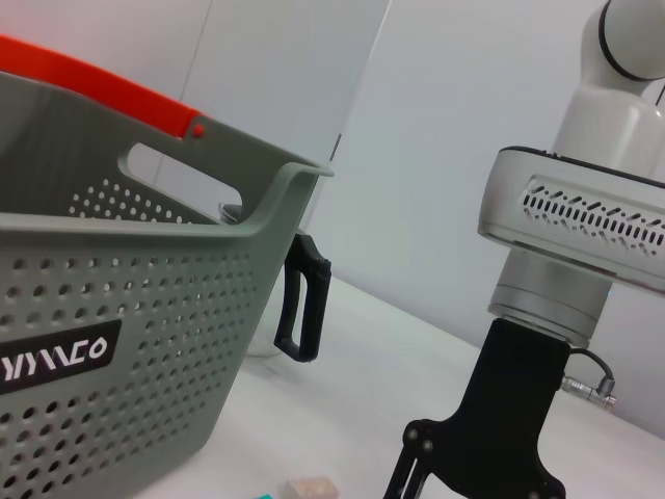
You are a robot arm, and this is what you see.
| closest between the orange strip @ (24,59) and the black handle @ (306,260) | the orange strip |
